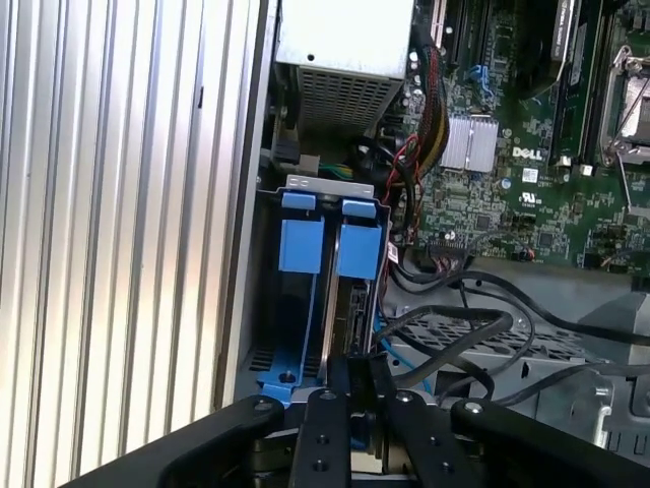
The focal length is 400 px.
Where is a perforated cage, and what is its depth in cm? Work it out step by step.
Location: (341, 102)
Edges: (301, 98), (385, 109)
Span in pixels = √((385 - 301)² + (109 - 98)²) = 85 px
Actual span ≈ 5.0 cm
Distance from the camera = focal length · actual span / span in pixels = 400 · 5.0 / 85 = 23.5 cm
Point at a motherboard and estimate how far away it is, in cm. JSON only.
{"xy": [556, 200], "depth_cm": 34.7}
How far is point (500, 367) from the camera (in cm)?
27.0
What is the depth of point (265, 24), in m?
0.18
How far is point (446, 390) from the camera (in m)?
0.26
